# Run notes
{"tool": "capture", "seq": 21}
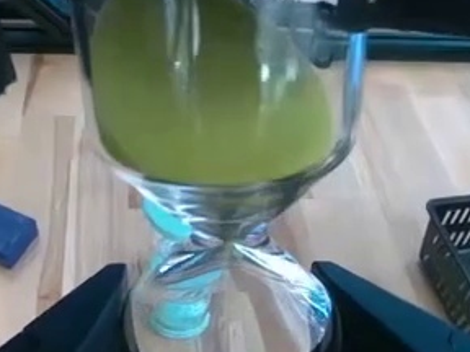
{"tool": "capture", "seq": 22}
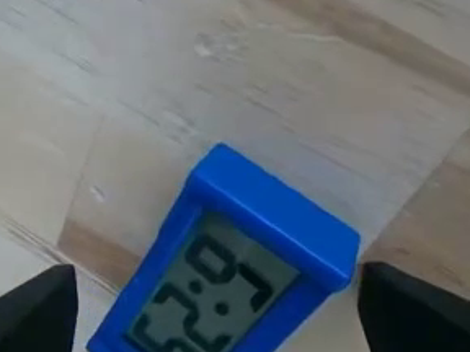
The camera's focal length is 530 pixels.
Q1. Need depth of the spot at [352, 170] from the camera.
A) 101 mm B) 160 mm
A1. A

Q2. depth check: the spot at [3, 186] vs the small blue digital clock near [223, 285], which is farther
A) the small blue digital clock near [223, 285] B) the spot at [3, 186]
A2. B

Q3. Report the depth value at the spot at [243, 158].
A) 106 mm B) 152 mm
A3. A

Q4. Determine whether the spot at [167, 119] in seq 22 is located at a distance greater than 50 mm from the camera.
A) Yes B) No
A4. A

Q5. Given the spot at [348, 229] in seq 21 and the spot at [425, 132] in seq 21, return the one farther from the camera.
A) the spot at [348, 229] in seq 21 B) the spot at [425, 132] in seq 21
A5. B

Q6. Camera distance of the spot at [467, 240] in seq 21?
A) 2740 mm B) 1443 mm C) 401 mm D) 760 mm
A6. C

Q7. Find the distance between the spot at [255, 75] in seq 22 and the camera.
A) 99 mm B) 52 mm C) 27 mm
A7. A

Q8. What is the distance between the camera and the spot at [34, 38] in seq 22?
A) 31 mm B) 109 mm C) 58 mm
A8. B

